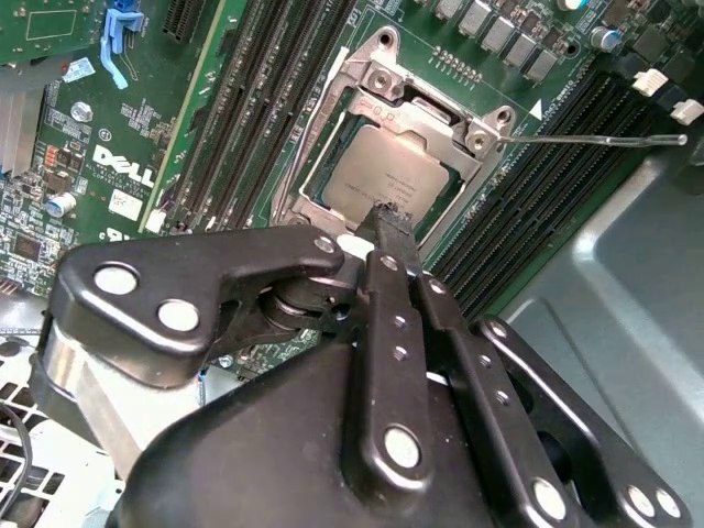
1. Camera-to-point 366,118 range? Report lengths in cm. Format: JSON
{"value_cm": 16.9}
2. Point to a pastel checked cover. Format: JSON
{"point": null}
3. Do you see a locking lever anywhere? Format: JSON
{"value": true}
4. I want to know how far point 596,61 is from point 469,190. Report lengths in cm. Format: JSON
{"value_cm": 6.6}
